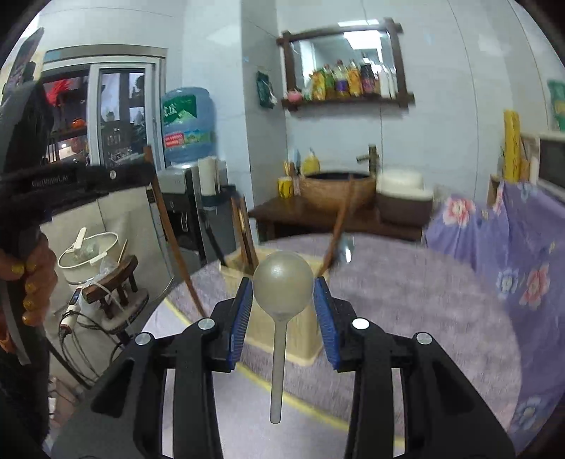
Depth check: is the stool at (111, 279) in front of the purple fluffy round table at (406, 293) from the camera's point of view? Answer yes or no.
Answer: no
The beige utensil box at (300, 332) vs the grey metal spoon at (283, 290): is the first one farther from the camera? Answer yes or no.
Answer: yes
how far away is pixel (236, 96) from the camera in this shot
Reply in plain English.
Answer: In camera coordinates, pixel (236, 96) has a depth of 91.2 centimeters.
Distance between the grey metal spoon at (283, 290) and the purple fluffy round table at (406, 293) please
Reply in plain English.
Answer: distance from the grey metal spoon at (283, 290) to the purple fluffy round table at (406, 293) is roughly 40.1 centimeters
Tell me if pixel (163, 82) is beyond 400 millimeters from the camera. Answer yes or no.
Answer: yes
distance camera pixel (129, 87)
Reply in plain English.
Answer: From the viewpoint of this photo, pixel (129, 87) is 84.4 centimeters away.
